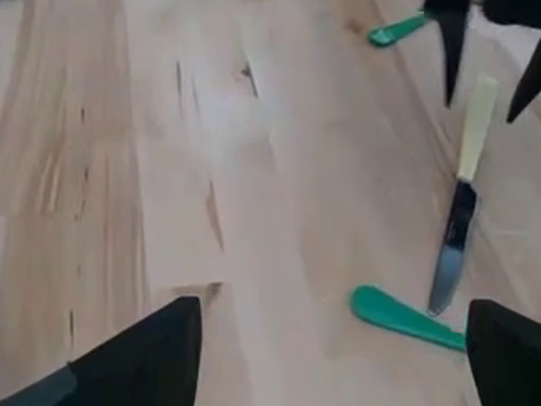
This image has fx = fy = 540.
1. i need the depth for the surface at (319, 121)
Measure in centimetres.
39.2
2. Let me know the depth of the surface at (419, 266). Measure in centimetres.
32.4
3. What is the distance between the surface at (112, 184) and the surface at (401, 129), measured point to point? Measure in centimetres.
20.6
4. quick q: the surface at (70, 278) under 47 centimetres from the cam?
yes
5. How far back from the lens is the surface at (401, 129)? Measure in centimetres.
39.7
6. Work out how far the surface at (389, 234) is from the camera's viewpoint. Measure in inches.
13.2
